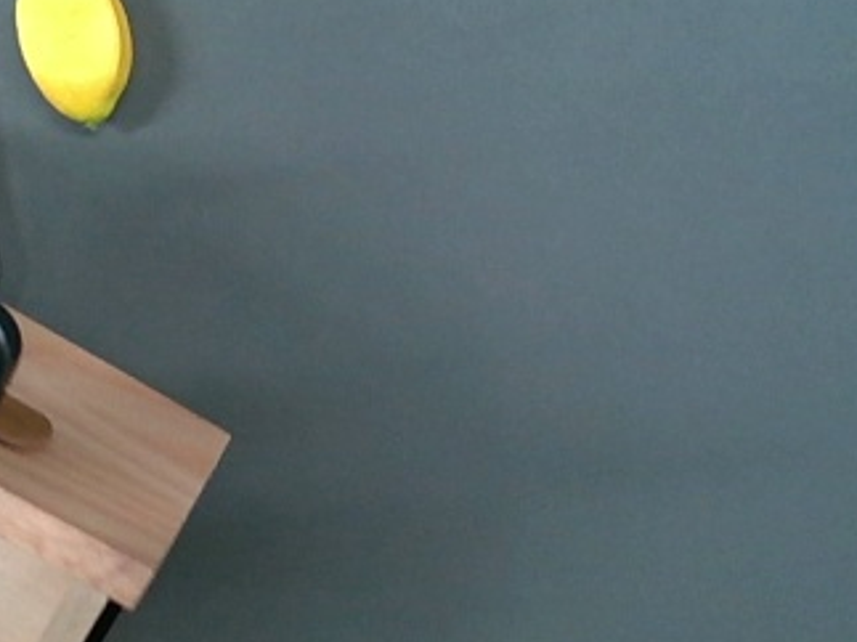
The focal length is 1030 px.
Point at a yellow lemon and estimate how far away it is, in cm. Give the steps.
Pixel: (72, 27)
Edge pixels: (25, 55), (129, 21)
Size in the image = sqrt((129 - 25)^2 + (55 - 21)^2) = 109 px
True size: about 5.5 cm
Depth = focal length * true size / size in the image = 1030 * 5.5 / 109 = 52.0 cm
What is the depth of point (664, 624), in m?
0.630
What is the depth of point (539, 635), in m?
0.637
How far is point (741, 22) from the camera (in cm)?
53.4
